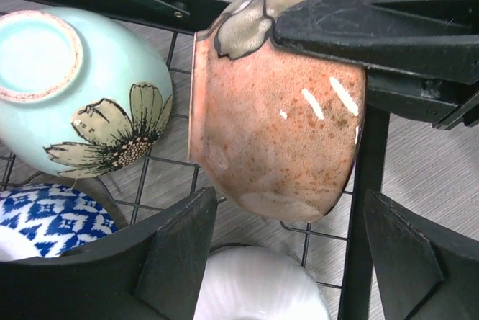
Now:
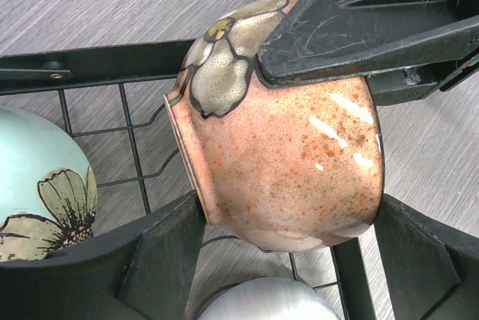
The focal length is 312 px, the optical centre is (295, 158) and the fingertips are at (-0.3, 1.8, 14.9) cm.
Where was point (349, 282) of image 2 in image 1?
[352, 293]
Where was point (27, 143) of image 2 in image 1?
[139, 55]
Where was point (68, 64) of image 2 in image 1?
[190, 8]
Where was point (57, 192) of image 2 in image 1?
[142, 98]
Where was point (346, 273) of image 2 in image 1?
[352, 284]
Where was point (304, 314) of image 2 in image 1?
[297, 296]
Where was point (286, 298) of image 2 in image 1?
[286, 276]
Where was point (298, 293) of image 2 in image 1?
[299, 276]
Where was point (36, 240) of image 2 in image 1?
[112, 127]
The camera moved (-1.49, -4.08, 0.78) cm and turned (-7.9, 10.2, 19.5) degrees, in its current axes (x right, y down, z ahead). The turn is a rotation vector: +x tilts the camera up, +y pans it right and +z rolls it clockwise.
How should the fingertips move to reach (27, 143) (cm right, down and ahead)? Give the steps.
In image 1: (139, 55)
Lens distortion: small
With the camera's turn undone = (139, 55) rotated by (7.9, -10.2, -19.5) degrees = (13, 69)
Disparity in y = 69 − 143 = -74 px
Pixels from centre = 69 − 158 = -89 px
Depth = (focal length × move down − pixels from centre × move ahead) ÷ disparity = (312 × (-4.08) − (-89) × 0.78) ÷ (-74) = (-1272.96 − (-69.42)) ÷ (-74) = -1203.54 ÷ (-74) = 16.3 cm
Right of the camera ≈ -14.2 cm
Down from the camera ≈ -0.8 cm
From the fingertips = (right, down, depth) − fingertips = (-14.2, -0.8, 16.3) − (-0.3, 1.8, 14.9) = (-13.9, -2.6, 1.4) cm
Between the fingers? no
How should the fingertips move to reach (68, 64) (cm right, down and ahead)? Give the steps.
In image 1: (190, 8)
Lens distortion: small
With the camera's turn undone = (190, 8) rotated by (7.9, -10.2, -19.5) degrees = (51, -3)
Disparity in y = -3 − 64 = -67 px
Pixels from centre = -3 − 158 = -161 px
Depth = (focal length × move down − pixels from centre × move ahead) ÷ disparity = (312 × (-4.08) − (-161) × 0.78) ÷ (-67) = (-1272.96 − (-125.58)) ÷ (-67) = -1147.38 ÷ (-67) = 17.1 cm
Right of the camera ≈ -12.6 cm
Down from the camera ≈ -5.2 cm
From the fingertips = (right, down, depth) − fingertips = (-12.6, -5.2, 17.1) − (-0.3, 1.8, 14.9) = (-12.3, -7.0, 2.2) cm
Between the fingers? no
